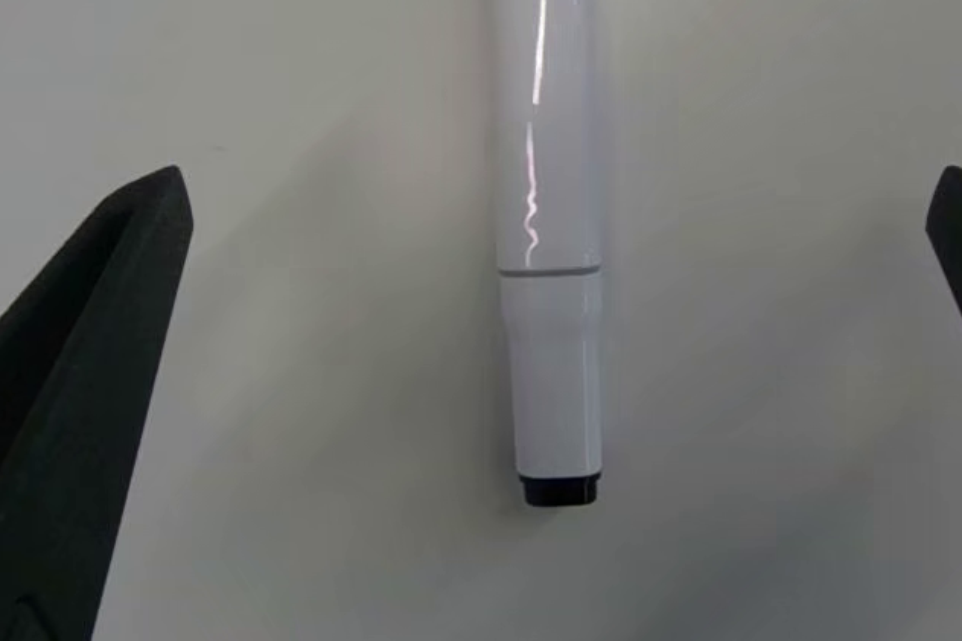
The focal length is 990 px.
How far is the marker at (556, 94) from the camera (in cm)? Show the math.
Physical span ≈ 1.7 cm
Opposite edges: (493, 96), (598, 93)
Span in pixels = √((598 − 493)² + (96 − 93)²) = 105 px
Depth = focal length × physical span ÷ span in pixels = 990 × 1.7 ÷ 105 = 16.0 cm
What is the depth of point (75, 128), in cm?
17.1
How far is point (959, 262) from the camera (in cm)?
11.6
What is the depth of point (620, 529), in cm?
16.6
